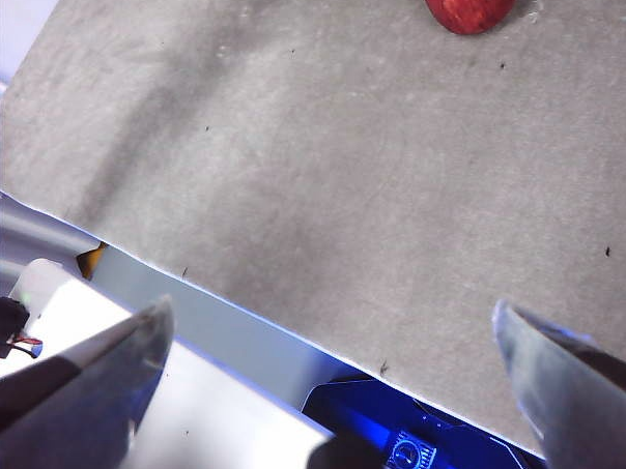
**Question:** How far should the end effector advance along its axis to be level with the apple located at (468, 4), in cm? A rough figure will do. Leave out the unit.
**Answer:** 26

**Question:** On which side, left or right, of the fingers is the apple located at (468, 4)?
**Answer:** right

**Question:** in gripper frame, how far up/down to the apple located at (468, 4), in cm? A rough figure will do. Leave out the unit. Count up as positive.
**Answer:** 10

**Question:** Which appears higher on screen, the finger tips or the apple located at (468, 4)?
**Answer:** the apple located at (468, 4)

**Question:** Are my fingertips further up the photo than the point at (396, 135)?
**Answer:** no

